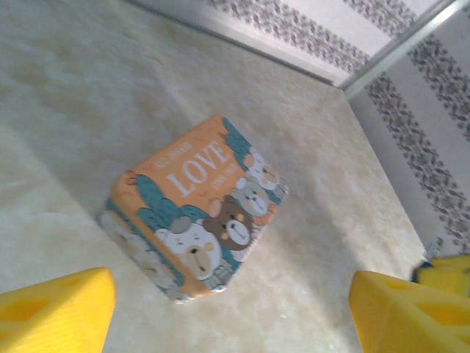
[request] How far from the camera would you say the box is? (in centimetres) Round it.
[reply] ~26 cm.
[request] Determine the length of the box. (in centimetres) Round it.
[reply] ~18 cm.
[request] Let's figure out how wide the box is. (in centimetres) Round it.
[reply] ~13 cm.
